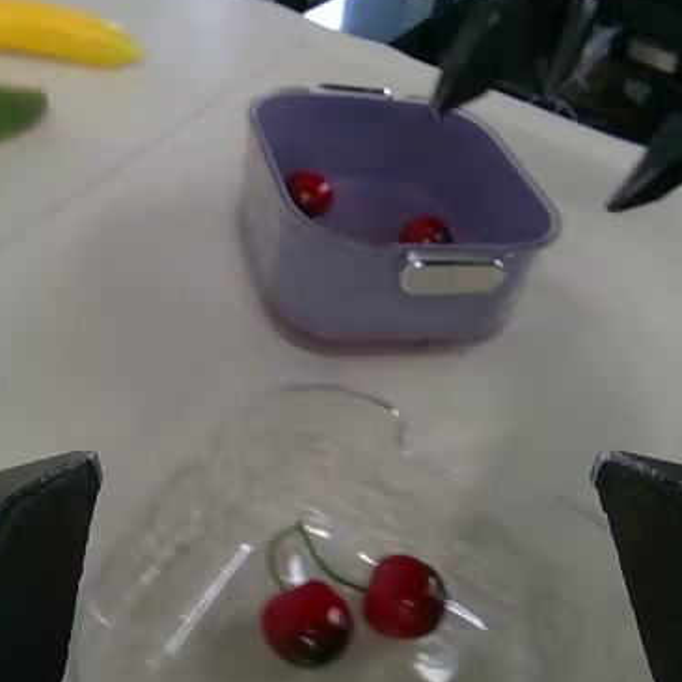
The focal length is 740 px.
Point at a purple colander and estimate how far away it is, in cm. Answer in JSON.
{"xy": [328, 282], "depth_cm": 33.8}
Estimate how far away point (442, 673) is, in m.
0.27
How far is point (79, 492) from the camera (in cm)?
9.0
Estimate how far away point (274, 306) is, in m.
0.38
